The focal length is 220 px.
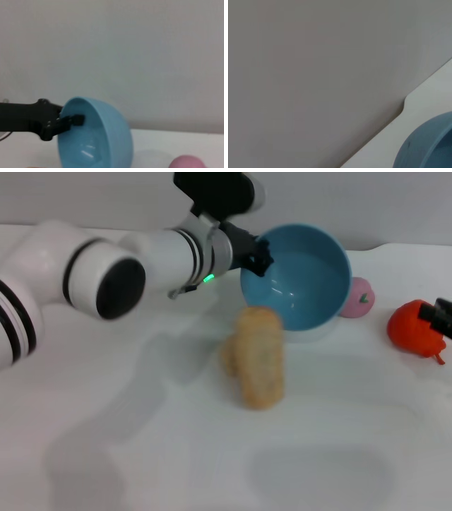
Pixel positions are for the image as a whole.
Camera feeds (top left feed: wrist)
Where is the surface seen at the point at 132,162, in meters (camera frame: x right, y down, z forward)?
(0.043, 0.159, 0.443)

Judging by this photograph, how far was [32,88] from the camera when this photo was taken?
2.325ft

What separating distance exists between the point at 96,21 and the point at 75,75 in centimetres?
17.3

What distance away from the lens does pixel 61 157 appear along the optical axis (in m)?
0.379

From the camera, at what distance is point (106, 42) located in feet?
1.633

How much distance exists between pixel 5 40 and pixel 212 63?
55.3 cm

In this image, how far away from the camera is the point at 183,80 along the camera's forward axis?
0.459m

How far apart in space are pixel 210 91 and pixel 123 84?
19.5 cm

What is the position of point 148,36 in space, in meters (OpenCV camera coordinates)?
(0.073, -0.096, 0.443)

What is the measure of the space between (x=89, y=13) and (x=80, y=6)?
0.088 feet

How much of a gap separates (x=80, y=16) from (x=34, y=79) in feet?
0.947

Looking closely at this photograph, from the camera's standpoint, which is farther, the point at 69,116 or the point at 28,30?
the point at 28,30

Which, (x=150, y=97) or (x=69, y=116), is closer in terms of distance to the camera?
(x=69, y=116)

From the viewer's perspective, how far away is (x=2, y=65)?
709 mm

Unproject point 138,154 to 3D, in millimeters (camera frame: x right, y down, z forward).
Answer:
(55, 148, 460)

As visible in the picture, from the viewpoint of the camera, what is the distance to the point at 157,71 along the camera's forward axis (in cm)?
47.4

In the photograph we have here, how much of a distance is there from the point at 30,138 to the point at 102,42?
41.5 cm

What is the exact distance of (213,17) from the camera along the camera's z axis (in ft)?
1.220

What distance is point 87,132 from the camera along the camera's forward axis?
0.390m

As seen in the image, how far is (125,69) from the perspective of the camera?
1.678 feet

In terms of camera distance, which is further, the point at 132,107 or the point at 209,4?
the point at 132,107
